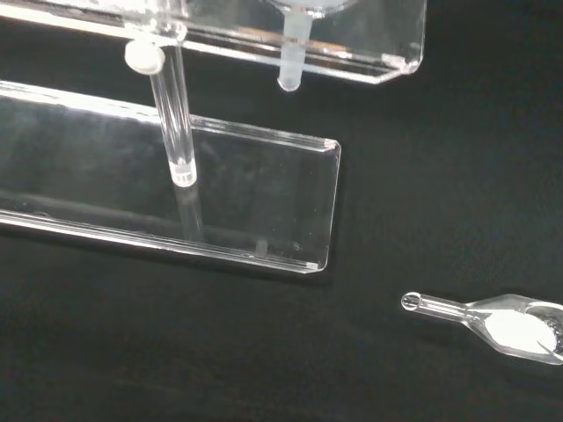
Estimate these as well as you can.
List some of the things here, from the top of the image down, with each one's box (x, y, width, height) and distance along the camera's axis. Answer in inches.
- clear acrylic rack: [0, 0, 426, 273], 13.7 in
- white plastic funnel: [272, 0, 83, 91], 6.9 in
- clear glass tube: [150, 46, 47, 141], 10.0 in
- clear glass funnel: [401, 292, 162, 73], 12.8 in

